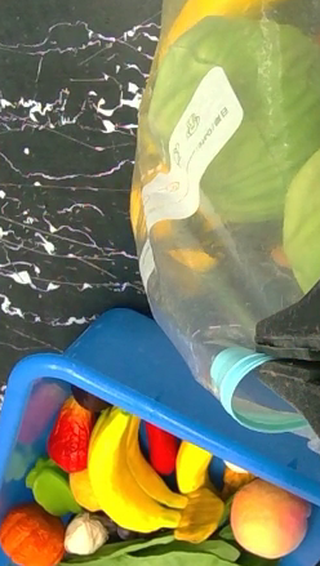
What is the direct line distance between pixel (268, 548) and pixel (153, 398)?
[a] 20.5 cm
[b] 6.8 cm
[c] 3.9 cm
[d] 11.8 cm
a
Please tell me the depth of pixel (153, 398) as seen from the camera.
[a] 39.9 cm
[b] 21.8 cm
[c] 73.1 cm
a
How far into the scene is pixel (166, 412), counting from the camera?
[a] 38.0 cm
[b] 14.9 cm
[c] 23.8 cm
a
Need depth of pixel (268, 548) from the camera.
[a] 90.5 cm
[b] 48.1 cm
b
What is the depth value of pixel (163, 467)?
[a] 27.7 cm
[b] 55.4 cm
b
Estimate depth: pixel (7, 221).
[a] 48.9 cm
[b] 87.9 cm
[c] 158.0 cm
a
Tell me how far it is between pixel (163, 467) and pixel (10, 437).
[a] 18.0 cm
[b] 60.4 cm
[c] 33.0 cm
a
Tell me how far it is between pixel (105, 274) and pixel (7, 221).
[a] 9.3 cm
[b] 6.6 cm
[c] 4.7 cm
a
